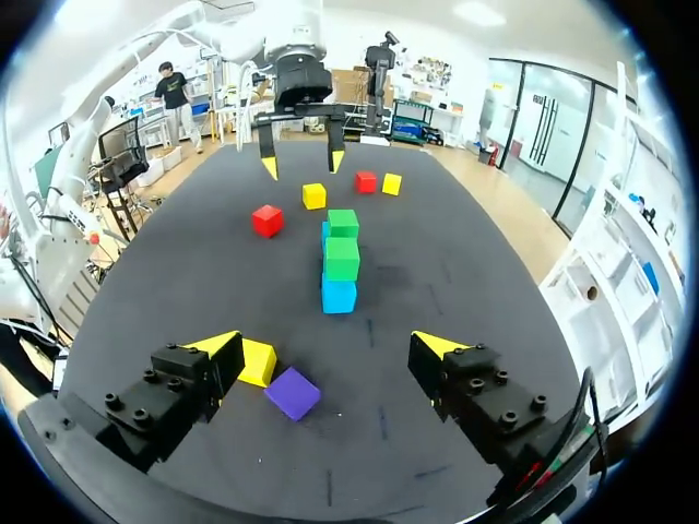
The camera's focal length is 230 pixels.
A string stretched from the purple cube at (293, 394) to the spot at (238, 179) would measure 0.433 m.
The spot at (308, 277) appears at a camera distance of 0.260 m.
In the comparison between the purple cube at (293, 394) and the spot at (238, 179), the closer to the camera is the purple cube at (293, 394).
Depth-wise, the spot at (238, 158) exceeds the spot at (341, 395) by 0.369 m.
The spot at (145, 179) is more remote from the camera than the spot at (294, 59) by 1.790 m.
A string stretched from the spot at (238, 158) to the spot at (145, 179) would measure 2.632 m.
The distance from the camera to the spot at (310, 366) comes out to 0.185 m.
